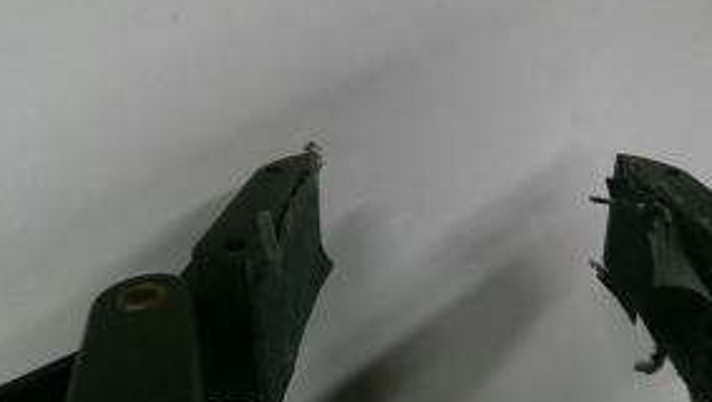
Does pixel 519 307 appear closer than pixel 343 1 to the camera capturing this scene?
Yes

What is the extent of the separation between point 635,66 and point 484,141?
0.054m

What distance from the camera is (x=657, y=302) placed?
0.081 meters

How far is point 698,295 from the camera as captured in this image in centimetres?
7.1

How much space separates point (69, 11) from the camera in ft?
0.431

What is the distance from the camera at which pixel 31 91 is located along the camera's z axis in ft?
0.404

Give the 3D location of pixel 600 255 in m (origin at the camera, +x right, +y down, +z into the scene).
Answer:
(0.057, 0.013, 0.123)

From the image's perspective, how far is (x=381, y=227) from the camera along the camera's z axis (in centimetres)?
12.0

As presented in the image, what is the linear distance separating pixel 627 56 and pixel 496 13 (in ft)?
0.129

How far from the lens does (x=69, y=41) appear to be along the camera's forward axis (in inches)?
5.07

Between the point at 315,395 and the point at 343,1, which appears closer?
the point at 315,395

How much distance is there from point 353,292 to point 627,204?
0.184 feet

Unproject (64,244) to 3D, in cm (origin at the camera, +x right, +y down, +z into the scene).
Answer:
(-5.6, 0.8, 11.3)

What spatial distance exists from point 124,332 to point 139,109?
76 millimetres

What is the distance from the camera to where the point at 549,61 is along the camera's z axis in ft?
0.462

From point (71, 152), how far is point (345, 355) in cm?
7.0

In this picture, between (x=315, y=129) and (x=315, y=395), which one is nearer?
(x=315, y=395)

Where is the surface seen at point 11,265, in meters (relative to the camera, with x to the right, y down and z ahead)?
(-0.064, 0.012, 0.110)

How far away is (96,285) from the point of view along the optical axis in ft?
0.363

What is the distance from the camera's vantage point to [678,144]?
0.444 ft

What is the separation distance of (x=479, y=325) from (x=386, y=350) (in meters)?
0.020
